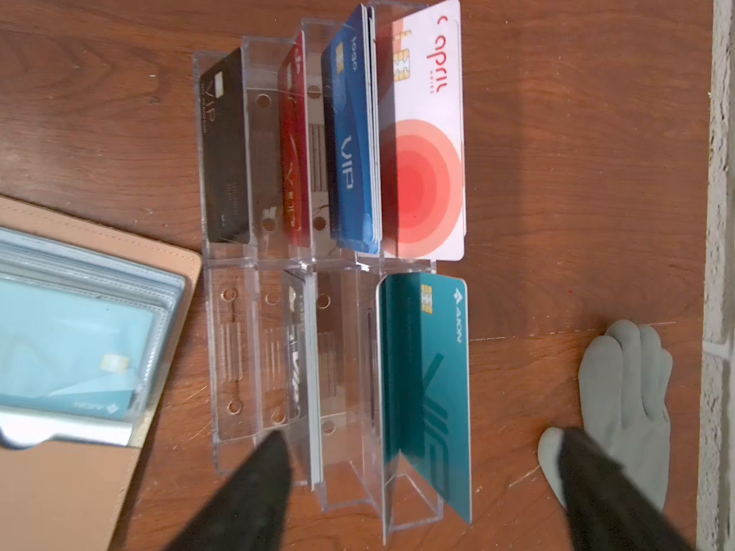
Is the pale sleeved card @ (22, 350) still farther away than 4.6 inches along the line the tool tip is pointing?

no

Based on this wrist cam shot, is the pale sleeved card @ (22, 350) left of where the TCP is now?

yes

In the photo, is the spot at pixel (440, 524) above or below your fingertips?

below

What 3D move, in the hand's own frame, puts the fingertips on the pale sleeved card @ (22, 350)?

left: 7.4 inches / down: 1.6 inches / forward: 3.1 inches

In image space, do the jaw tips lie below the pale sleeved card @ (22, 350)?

yes

